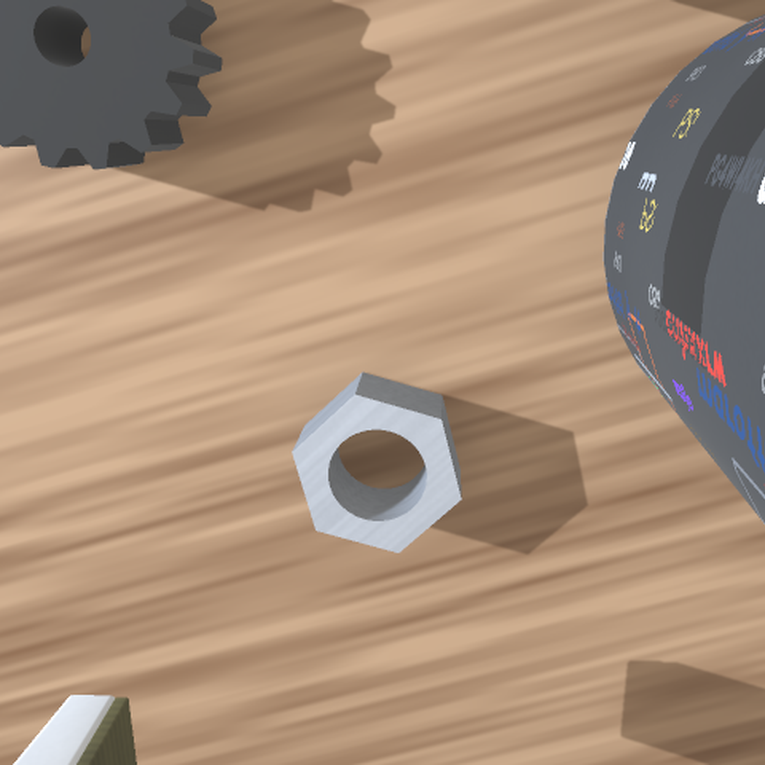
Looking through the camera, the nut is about 6 in away.
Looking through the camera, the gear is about 5 in away.
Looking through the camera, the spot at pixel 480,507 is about 6 in away.
